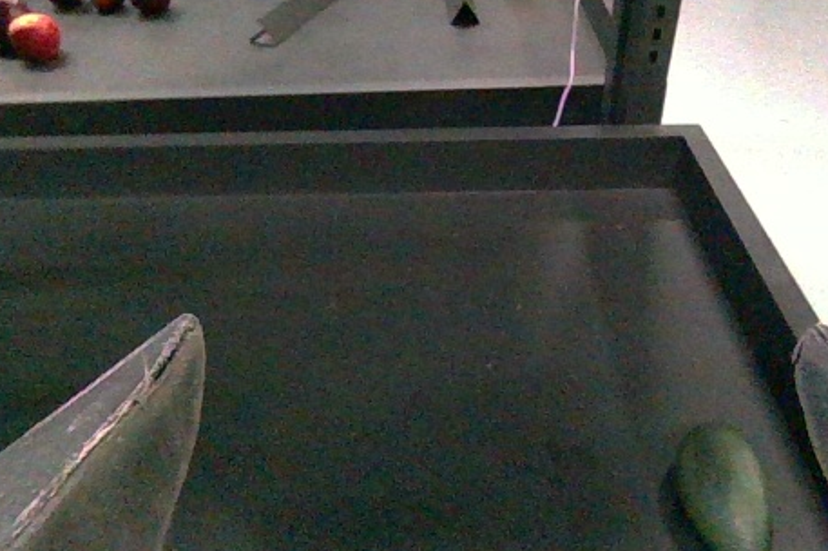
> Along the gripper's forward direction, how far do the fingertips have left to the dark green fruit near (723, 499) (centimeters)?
22.0cm
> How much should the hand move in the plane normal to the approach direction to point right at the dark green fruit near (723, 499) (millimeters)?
right: 172mm / down: 333mm
